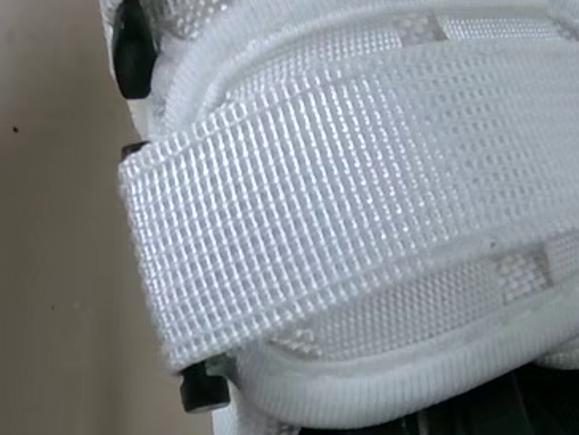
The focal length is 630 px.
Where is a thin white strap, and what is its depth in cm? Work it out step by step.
Pixel: (393, 166)
Endpoints: (429, 45), (494, 252)
Size in pixels = sqrt((494 - 429)^2 + (252 - 45)^2) = 217 px
Actual size ≈ 2.2 cm
Distance = focal length * actual size / size in pixels = 630 * 2.2 / 217 = 6.4 cm
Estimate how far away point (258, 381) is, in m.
0.06
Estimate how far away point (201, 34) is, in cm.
6.7
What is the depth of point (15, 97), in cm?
15.0
